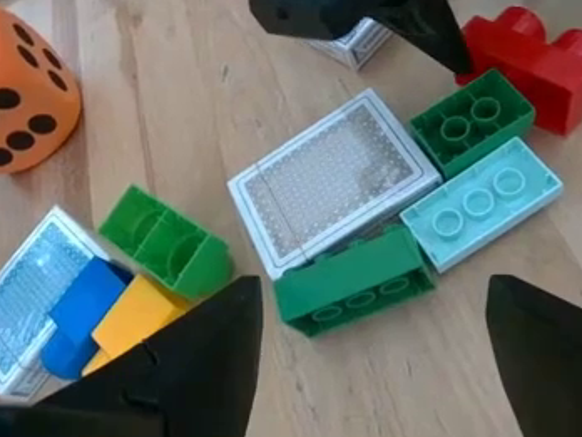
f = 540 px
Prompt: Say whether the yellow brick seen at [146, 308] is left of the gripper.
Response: yes

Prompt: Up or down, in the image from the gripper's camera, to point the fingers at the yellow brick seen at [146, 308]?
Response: Looks like down.

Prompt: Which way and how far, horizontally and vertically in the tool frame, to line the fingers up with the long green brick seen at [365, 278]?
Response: The gripper should go 7 millimeters right and 50 millimeters down.

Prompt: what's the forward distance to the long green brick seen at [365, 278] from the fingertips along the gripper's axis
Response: Around 99 millimeters to go.

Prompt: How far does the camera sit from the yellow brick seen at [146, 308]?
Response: 252 millimeters.

